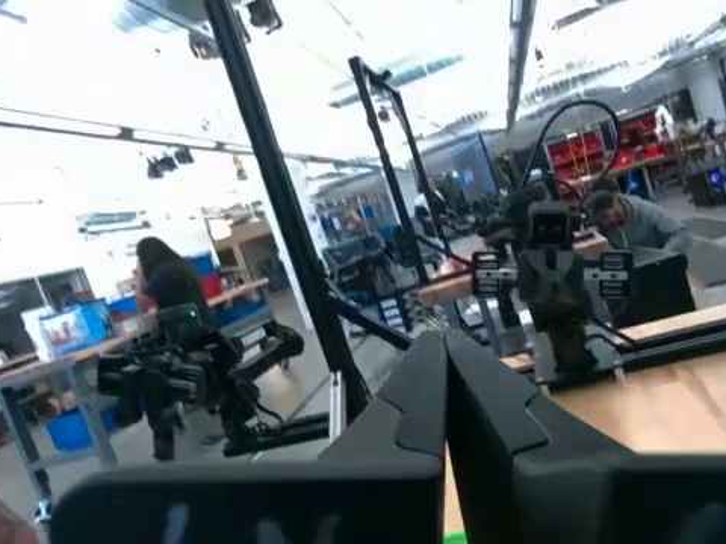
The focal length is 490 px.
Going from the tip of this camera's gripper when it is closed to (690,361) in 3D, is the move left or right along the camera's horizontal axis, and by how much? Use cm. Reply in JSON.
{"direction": "right", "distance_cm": 43.1}

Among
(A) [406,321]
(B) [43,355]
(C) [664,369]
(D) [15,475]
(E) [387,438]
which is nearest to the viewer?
(E) [387,438]

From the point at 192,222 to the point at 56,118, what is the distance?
1805 mm

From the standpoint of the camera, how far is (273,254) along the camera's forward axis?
18.332ft

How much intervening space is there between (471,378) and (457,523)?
1.555 ft

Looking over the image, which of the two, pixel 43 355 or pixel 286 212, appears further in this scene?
pixel 43 355

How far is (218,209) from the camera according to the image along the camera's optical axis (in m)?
5.585

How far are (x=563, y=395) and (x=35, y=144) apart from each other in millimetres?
5300

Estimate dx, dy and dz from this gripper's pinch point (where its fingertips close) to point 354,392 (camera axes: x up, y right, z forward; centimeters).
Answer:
(-18.1, -3.1, 70.8)

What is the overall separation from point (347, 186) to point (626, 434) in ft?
17.174

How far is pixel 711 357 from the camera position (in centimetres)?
62.4

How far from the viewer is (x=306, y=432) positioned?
861mm

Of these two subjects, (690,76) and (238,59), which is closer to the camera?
(238,59)

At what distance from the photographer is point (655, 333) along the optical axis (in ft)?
2.482

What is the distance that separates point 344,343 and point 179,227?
5.102 metres

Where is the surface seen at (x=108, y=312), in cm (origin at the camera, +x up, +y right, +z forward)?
(-27.3, -173.2, 347.1)

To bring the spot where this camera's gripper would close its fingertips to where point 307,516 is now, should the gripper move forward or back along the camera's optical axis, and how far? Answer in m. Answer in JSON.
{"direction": "back", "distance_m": 0.073}

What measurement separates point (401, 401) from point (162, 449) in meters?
0.800

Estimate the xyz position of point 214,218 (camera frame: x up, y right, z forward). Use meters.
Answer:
(0.598, -1.636, 5.555)

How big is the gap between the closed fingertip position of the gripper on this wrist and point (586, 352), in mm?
669

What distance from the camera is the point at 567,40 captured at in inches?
206.36

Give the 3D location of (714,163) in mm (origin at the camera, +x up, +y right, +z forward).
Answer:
(1236, 4018, 5234)

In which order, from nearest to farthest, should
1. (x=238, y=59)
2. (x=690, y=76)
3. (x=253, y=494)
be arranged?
(x=253, y=494), (x=238, y=59), (x=690, y=76)

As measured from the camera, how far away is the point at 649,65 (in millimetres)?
5214

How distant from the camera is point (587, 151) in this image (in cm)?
542.6

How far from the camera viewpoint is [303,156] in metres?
5.617

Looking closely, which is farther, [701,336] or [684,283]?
[684,283]
